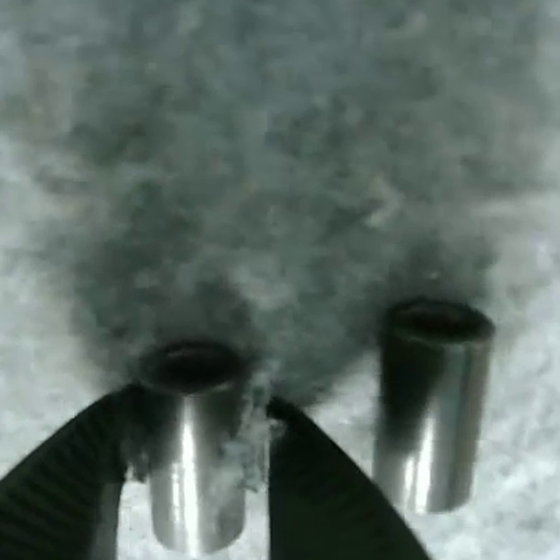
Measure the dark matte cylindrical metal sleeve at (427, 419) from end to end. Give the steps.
Actual size ≈ 3.2 cm
Edges: (416, 510), (442, 301)
Apparent size = √((442 - 416)² + (510 - 301)²) = 211 px
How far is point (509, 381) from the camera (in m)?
0.090
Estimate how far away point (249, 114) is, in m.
0.075
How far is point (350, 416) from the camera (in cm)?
9.4
